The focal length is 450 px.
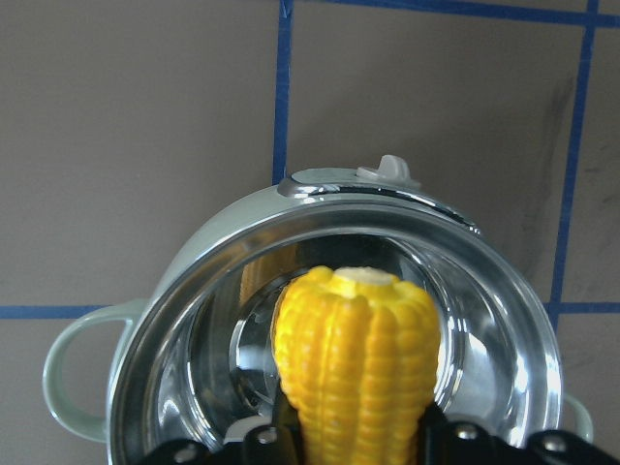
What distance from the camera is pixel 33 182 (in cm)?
32.3

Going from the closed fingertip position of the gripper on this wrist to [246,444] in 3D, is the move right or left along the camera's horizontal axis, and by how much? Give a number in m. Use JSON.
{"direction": "left", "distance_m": 0.029}

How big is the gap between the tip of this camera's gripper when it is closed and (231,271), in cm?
8.4

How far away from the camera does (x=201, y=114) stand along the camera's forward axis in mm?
329

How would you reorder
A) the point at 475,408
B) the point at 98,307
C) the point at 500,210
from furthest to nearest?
the point at 500,210
the point at 98,307
the point at 475,408

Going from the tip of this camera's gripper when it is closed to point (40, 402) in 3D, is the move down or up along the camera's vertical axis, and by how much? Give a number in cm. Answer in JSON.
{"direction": "down", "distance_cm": 7.5}

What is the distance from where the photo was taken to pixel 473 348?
0.916ft

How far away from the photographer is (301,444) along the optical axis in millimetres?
123

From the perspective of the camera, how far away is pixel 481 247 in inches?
8.97

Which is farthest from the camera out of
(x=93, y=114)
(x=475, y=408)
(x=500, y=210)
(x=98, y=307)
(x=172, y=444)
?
(x=500, y=210)

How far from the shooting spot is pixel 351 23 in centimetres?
33.2

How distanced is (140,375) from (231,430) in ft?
0.346

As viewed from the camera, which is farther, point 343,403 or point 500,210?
point 500,210

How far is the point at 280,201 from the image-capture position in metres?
0.224

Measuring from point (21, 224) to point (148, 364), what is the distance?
0.189 metres

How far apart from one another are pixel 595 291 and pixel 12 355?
0.481 metres

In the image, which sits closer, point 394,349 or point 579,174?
point 394,349

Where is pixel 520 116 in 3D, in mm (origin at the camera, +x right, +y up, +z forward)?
(165, 92, 358)

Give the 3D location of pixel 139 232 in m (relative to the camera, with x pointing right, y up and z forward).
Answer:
(-0.132, -0.001, 0.337)

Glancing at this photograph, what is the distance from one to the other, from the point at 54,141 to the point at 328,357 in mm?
297

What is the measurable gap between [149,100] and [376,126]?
169 mm

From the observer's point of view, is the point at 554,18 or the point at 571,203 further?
the point at 571,203

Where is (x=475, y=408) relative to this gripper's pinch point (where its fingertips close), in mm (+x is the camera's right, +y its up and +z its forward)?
(90, -54, 123)

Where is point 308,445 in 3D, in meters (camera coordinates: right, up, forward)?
(-0.002, -0.058, 0.122)

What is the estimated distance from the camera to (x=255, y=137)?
1.103 ft

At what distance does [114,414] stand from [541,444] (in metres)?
0.184

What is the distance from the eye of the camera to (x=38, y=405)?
0.349 metres
